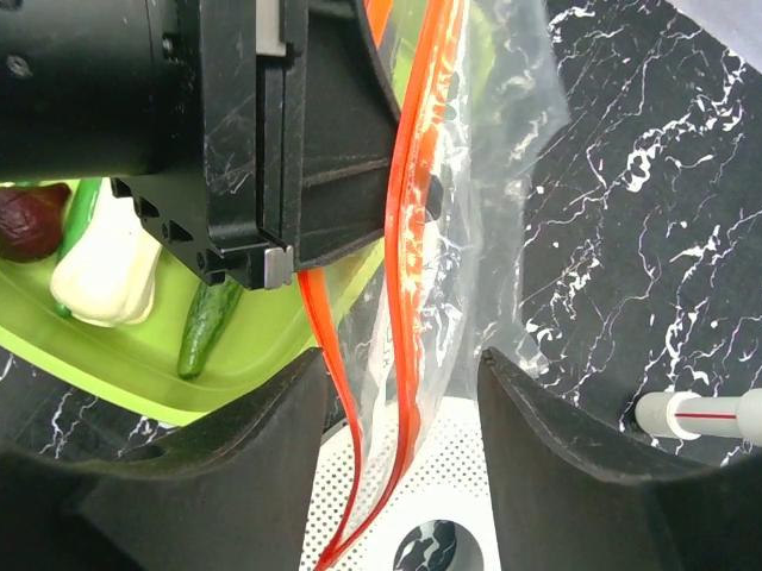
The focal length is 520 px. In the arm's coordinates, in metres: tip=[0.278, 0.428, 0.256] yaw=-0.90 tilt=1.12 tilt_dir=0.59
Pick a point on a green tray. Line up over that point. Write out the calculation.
Green tray: at (113, 362)
Going straight down, the gripper lands at: (343, 390)
Gap right in the image ~ -0.143 m
Gap up in the image ~ 0.016 m
Image right, in the arm's axes = (cos(yaw), sin(yaw)) = (cos(-0.90), sin(-0.90)) = (0.622, -0.783)
Image up, in the arm's axes = (-sin(yaw), cos(yaw)) = (0.783, 0.622)
Move = gap right * image right + gap up * image up = -0.143 * (0.622, -0.783) + 0.016 * (0.783, 0.622) = (-0.076, 0.122) m
Target = tip + move = (0.278, 0.428) + (-0.076, 0.122) = (0.202, 0.550) m
Length of the move = sqrt((-0.076)**2 + 0.122**2) = 0.144 m
Lined up before moving (within 0.02 m)? 0.144 >= 0.02, so no
